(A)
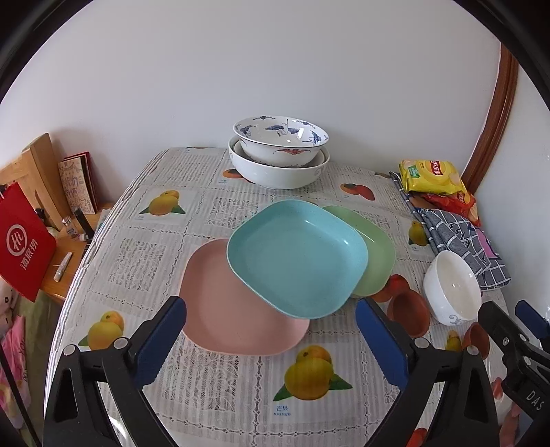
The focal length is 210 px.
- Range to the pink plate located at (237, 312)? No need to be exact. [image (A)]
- I'd estimate 229 mm.
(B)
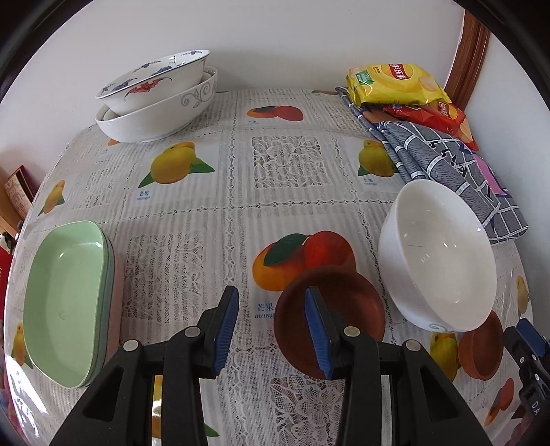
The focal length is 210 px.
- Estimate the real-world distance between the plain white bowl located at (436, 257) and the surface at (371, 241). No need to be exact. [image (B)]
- Estimated: 78 mm.
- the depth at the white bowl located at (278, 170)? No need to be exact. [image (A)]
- Looks like 320 mm.
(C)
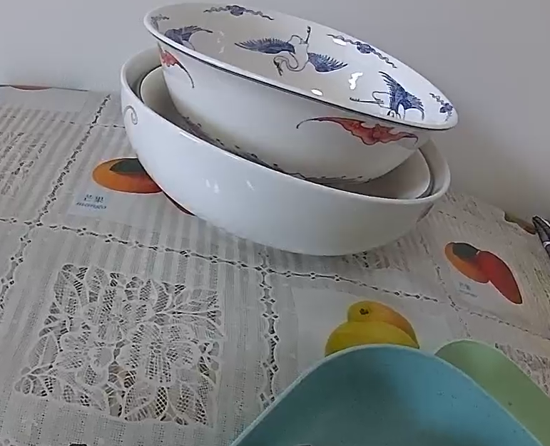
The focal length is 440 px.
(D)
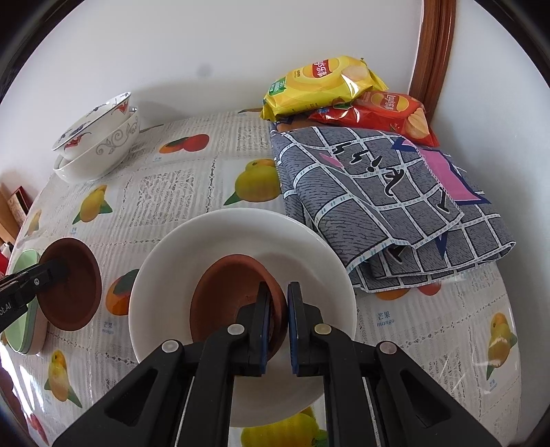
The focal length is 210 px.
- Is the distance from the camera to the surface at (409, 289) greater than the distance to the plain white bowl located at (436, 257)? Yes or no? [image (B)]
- no
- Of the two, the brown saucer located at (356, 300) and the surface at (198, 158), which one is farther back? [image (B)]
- The surface at (198, 158) is deeper.
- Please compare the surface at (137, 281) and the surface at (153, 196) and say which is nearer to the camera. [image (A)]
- The surface at (137, 281).
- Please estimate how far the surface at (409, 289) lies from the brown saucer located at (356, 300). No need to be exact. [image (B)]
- Around 37 mm.
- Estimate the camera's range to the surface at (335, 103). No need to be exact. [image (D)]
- Approximately 250 mm.
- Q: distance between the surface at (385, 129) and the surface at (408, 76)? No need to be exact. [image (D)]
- Estimated: 278 mm.
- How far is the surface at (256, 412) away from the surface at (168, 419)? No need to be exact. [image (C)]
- About 37 mm apart.
